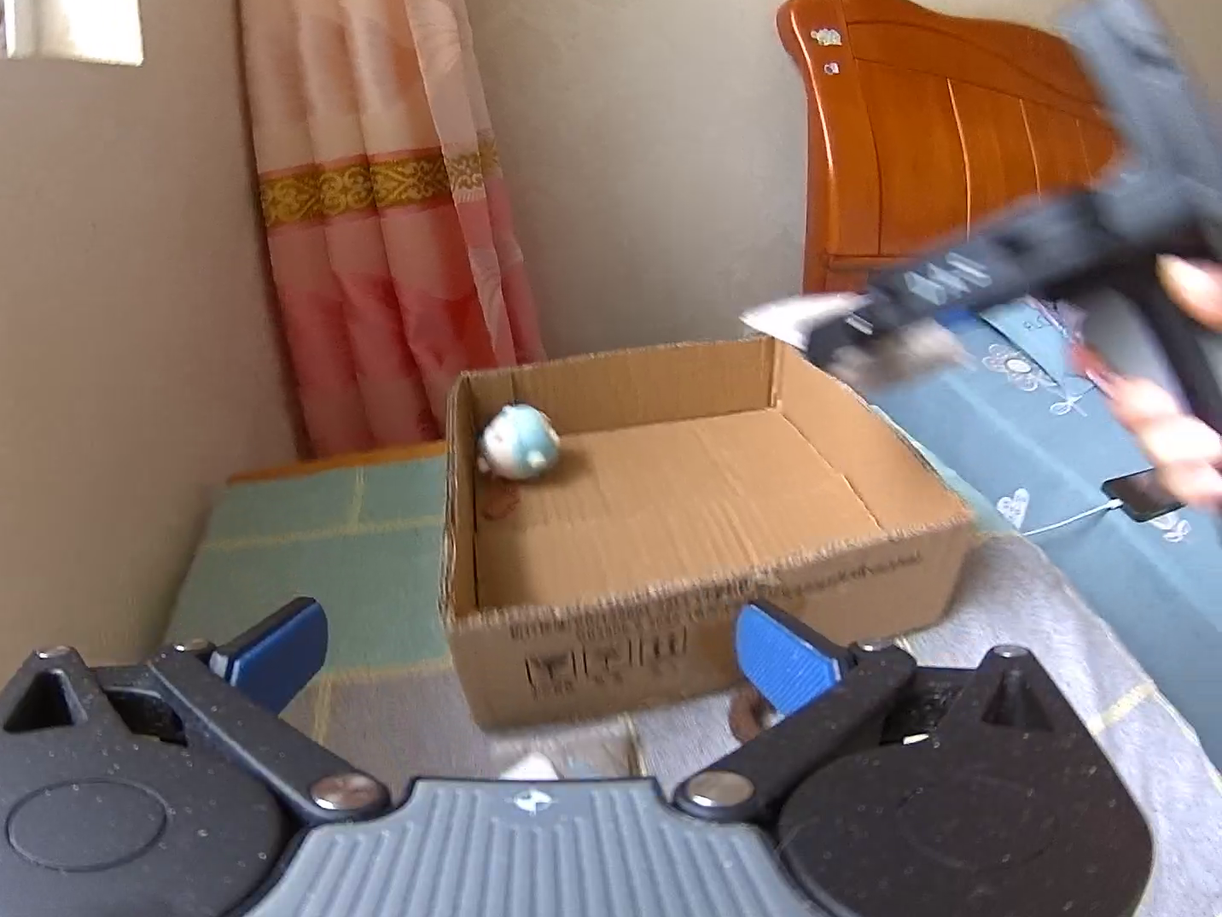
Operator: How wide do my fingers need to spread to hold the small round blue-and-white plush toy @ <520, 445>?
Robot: About 5.3 cm
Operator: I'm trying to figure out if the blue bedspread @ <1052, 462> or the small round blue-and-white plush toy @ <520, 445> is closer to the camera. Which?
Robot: The small round blue-and-white plush toy
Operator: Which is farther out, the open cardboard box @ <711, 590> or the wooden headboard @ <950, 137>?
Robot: The wooden headboard
